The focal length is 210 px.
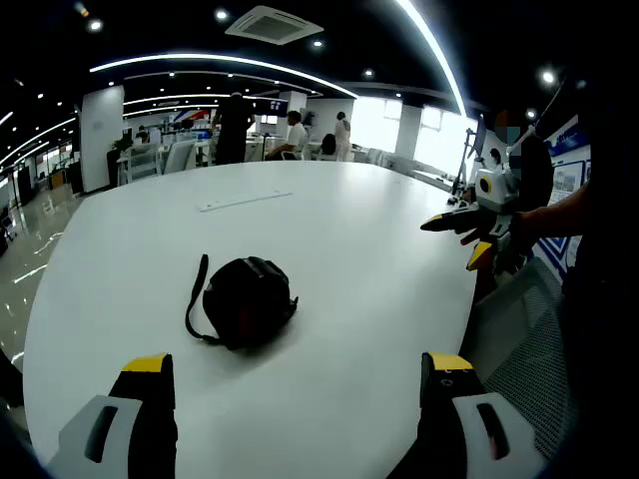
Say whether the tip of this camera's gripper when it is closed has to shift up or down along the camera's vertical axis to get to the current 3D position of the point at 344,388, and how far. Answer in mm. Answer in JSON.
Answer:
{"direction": "down", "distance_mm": 76}

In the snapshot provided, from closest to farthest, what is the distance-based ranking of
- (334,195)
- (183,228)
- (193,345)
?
(193,345) → (183,228) → (334,195)

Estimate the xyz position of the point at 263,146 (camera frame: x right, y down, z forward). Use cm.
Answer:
(-87.8, -203.2, 363.7)

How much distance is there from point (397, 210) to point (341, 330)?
578 mm

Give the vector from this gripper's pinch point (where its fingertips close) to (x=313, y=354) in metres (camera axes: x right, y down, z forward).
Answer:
(0.001, 0.051, 0.092)

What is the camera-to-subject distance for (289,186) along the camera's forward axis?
0.739 m

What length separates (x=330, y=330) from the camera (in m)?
0.238

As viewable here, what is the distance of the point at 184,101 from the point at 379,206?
7.518 m

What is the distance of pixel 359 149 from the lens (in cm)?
538.4

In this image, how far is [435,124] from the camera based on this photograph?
3909mm

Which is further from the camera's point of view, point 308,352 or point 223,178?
point 223,178

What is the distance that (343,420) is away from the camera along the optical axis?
146 mm

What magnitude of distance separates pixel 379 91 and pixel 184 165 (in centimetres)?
604.3

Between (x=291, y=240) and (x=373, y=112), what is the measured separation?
20.659ft

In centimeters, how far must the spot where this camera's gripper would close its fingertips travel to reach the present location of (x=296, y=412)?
9.3

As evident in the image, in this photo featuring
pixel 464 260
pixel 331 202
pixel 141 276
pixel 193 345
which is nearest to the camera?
pixel 193 345

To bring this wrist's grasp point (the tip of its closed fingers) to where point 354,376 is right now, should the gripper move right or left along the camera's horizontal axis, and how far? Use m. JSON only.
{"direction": "right", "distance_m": 0.044}

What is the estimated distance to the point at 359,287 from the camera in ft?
1.023

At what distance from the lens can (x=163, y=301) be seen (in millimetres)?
227

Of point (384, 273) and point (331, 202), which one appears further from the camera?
point (331, 202)

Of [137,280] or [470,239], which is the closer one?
[137,280]

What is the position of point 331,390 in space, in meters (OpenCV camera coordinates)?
(0.022, 0.134, 0.173)

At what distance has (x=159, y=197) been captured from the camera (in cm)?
53.6

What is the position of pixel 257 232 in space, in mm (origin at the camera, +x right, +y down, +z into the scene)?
(-104, -40, 414)

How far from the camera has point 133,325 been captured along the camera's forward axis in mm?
183

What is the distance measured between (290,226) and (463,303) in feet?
1.271

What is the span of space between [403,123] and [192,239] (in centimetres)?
596.1
